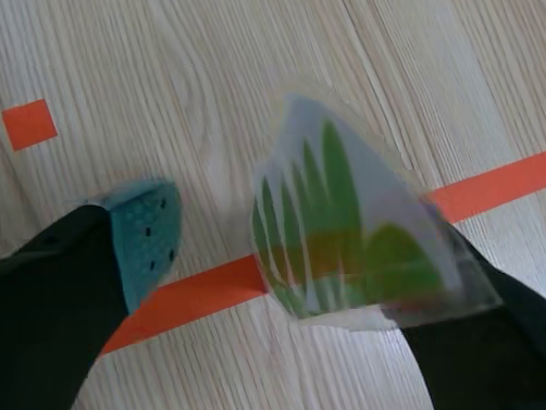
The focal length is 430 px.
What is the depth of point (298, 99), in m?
0.236
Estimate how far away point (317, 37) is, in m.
0.245
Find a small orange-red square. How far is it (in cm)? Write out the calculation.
Location: (29, 126)
Edge pixels: (22, 106), (36, 144)
Span in the image = √((36 - 22)² + (144 - 106)²) = 40 px
Real span ≈ 2.0 cm
Distance from the camera = focal length × real span / span in the image = 430 × 2.0 / 40 = 21.5 cm
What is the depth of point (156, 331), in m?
0.201
